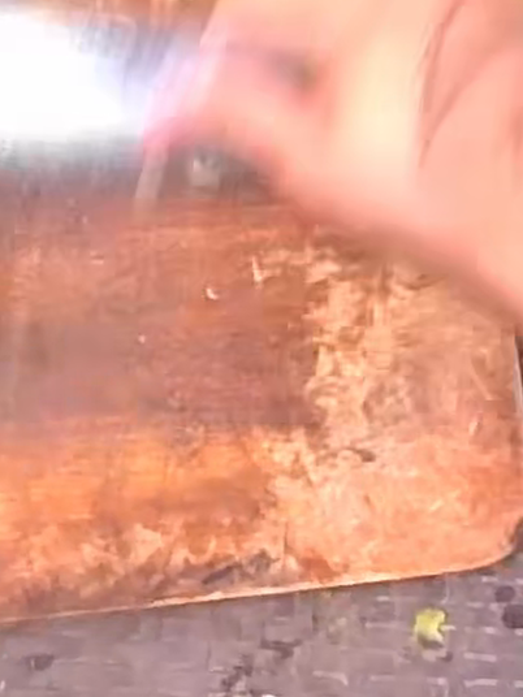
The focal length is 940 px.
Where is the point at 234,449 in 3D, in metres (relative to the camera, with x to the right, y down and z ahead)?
(-0.010, 0.036, 0.336)

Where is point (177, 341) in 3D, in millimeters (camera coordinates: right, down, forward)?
(-31, -2, 342)

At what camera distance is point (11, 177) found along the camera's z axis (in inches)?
13.57

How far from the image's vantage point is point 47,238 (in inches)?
13.56

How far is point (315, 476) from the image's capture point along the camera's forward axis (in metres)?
0.340

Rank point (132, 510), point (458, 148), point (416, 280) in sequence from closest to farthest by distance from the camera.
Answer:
point (458, 148)
point (132, 510)
point (416, 280)

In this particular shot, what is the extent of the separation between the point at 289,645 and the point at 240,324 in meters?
0.123

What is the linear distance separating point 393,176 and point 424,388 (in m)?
0.091

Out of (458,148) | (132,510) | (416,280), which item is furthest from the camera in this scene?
(416,280)

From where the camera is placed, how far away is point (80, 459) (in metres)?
0.327

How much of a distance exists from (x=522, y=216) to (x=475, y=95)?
0.037 meters

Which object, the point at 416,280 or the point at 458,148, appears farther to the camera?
the point at 416,280

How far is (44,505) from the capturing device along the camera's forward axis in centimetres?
32.1

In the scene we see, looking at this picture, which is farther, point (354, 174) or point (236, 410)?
point (236, 410)

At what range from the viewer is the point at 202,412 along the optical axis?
0.337 meters

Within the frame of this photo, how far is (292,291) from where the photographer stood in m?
0.355

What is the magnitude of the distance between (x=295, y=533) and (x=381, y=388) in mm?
62

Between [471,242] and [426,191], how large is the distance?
0.020 metres

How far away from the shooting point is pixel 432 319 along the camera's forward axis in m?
0.360

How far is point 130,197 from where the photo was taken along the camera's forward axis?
0.352 metres

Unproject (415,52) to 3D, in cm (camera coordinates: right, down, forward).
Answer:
(4.2, -8.2, 28.7)

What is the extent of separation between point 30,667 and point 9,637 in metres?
0.014
